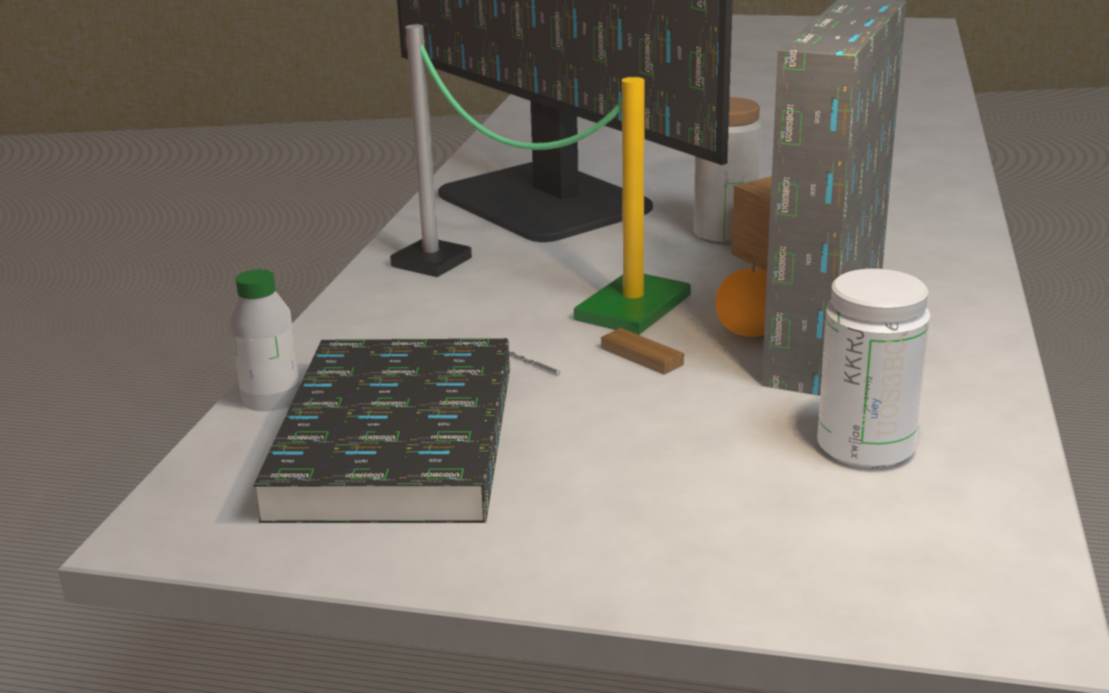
In three-dimensional space, how far apart are the bottle at (263, 343) and the box at (827, 175) (centimetres)? Digits only.
46
the monitor at (583, 82) vs the bottle at (263, 343), which is further away
monitor
Do you think point (564, 166) or point (385, 371) is closer to the camera?
point (385, 371)
What depth would a depth sensor at the camera report for the book at (390, 434) (centimetres)? Digits only.
95
Tell me the distance from the camera to the box at (827, 175). Report lengths in centimetres. Digits only.
97
